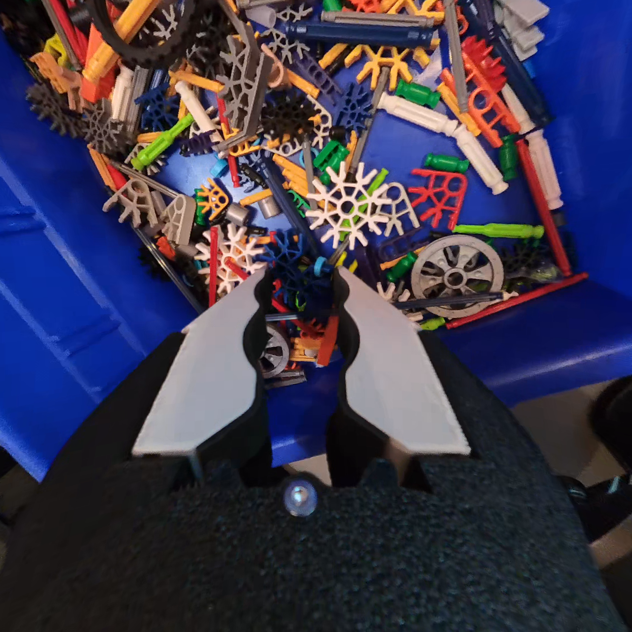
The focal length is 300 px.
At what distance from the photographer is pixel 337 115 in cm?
12.7

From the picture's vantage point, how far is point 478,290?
0.146 metres

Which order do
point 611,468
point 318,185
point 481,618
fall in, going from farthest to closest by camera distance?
point 611,468, point 318,185, point 481,618

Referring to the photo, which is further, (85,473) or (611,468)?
(611,468)

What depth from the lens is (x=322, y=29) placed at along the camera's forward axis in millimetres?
110

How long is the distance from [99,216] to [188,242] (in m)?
0.040

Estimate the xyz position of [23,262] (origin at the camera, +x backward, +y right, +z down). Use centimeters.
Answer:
(-10.4, -10.4, -1.9)

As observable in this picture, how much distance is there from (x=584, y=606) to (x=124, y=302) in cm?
15.8

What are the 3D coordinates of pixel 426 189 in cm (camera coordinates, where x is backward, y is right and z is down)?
(-13.4, 4.8, -5.7)

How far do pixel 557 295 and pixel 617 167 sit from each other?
57 millimetres

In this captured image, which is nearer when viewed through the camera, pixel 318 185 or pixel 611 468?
pixel 318 185

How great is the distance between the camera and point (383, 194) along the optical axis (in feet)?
0.446

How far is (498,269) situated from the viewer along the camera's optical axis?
0.442 ft

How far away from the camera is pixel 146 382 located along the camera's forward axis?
0.077 metres

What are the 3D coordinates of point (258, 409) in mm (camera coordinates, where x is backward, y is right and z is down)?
(-72, -14, 22)

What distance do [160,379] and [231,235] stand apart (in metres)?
0.092

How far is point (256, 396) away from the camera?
0.242 feet

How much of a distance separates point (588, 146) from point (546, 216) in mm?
29

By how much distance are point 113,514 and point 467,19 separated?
17.6 cm

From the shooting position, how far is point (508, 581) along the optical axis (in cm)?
4.5

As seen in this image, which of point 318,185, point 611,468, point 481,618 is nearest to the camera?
point 481,618

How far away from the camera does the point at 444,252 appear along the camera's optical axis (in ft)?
0.476

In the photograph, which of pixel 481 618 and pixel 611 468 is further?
pixel 611 468
